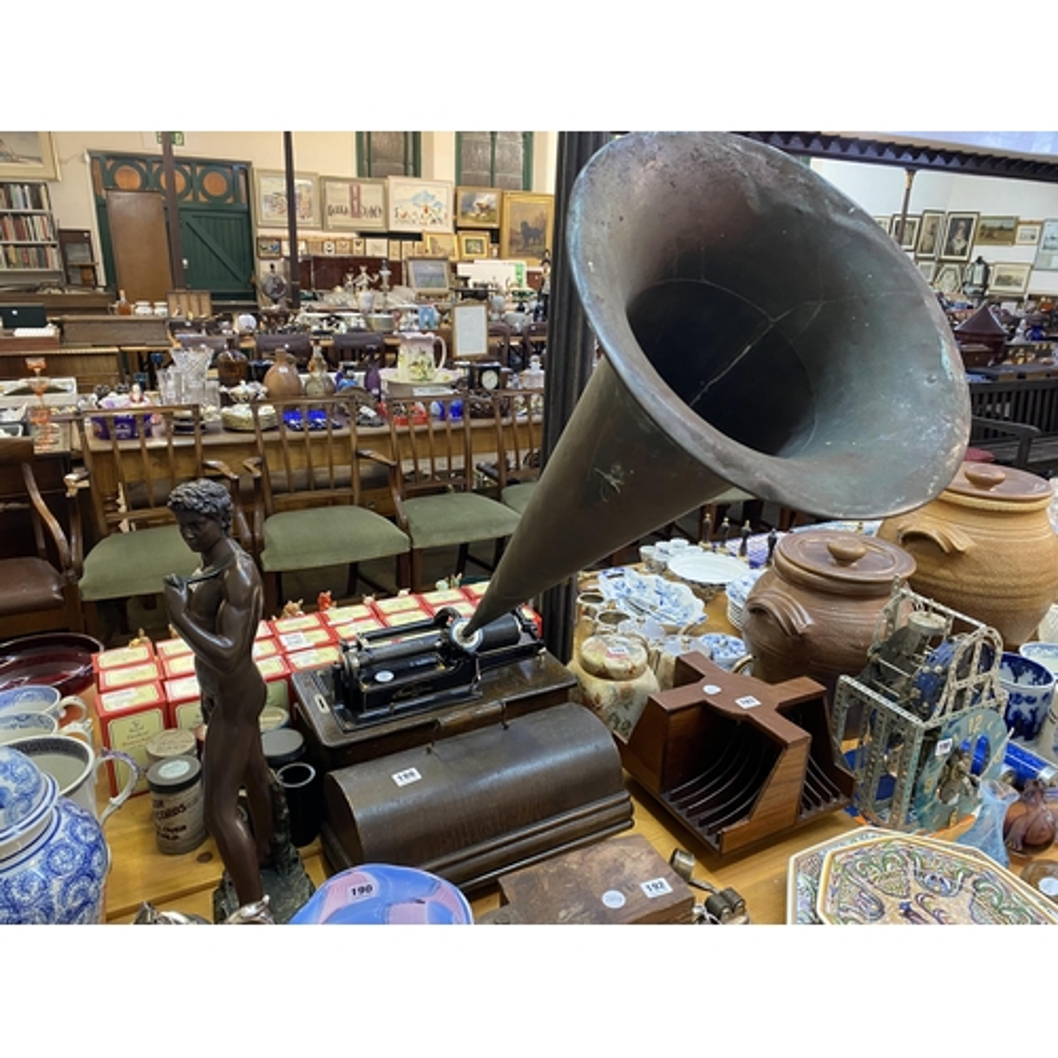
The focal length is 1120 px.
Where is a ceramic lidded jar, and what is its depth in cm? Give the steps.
Location: (819, 604)
Edges: (756, 676), (879, 540)
Size in the image = √((879 − 756)² + (676 − 540)²) = 183 px
Actual size ≈ 23.6 cm
Distance = focal length × actual size / size in the image = 1120 × 23.6 / 183 = 144.4 cm
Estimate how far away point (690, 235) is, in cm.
107.9
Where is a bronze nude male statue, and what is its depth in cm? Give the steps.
Location: (225, 680)
Edges: (204, 481), (250, 900)
Size in the image = √((250 − 204)² + (900 − 481)²) = 422 px
Actual size ≈ 41.0 cm
Distance = focal length × actual size / size in the image = 1120 × 41.0 / 422 = 108.8 cm
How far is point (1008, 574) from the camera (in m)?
1.584
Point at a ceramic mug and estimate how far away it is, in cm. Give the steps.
Location: (77, 769)
Edges: (17, 739), (130, 796)
Size in the image = √((130 − 17)² + (796 − 739)²) = 127 px
Actual size ≈ 13.3 cm
Distance = focal length × actual size / size in the image = 1120 × 13.3 / 127 = 117.3 cm
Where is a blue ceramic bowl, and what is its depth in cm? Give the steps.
Location: (386, 898)
Edges: (290, 919), (464, 898)
Size in the image = √((464 − 290)² + (919 − 898)²) = 175 px
Actual size ≈ 16.7 cm
Distance = focal length × actual size / size in the image = 1120 × 16.7 / 175 = 106.9 cm
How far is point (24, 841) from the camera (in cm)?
99.9
